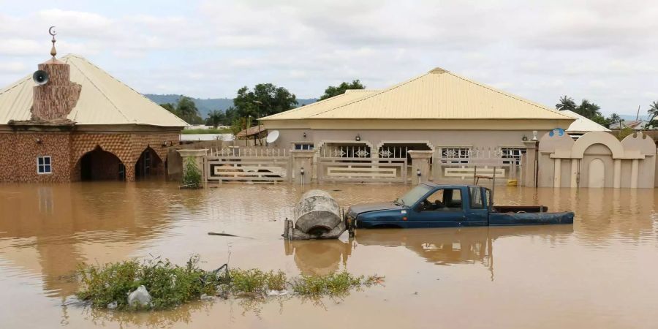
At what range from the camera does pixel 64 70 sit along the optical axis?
24562mm

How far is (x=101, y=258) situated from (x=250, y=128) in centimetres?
3899

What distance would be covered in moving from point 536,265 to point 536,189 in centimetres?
1178

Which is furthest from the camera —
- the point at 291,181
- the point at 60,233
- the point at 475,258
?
the point at 291,181

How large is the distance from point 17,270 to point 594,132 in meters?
18.8

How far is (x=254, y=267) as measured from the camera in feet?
33.2

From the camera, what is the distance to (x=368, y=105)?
28281 mm

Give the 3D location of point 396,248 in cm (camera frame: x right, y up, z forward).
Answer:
(136, -170, 1160)

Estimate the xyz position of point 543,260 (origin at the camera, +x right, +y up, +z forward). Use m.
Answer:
(3.96, -1.77, 10.64)

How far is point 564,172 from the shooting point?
21.7 meters

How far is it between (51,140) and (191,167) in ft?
21.7

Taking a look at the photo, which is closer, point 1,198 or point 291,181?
point 1,198

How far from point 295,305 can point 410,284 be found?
2.04 m

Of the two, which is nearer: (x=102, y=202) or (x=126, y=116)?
(x=102, y=202)

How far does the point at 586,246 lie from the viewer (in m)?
11.8

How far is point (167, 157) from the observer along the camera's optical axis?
27.0m

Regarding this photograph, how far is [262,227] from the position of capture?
14.0 metres

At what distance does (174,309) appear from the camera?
803 cm

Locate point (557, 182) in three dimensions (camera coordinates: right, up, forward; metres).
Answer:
(8.61, -0.67, 21.73)

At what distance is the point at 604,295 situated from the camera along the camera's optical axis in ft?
28.2

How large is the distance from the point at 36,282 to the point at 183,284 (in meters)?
2.80

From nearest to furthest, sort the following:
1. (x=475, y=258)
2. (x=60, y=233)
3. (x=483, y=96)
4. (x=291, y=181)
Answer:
(x=475, y=258), (x=60, y=233), (x=291, y=181), (x=483, y=96)

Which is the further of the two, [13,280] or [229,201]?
[229,201]
